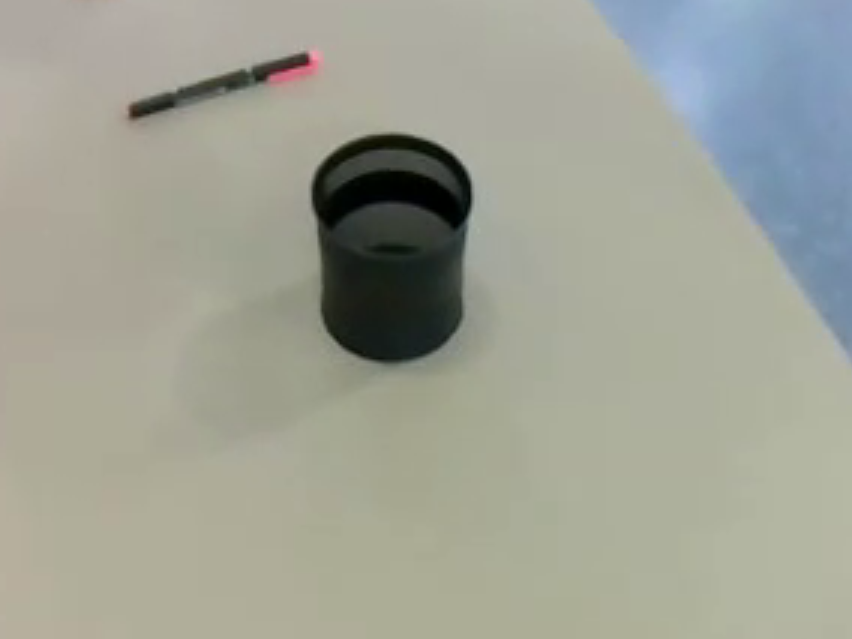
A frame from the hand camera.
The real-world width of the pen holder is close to 7.0 centimeters.
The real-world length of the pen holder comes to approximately 12.3 centimeters.
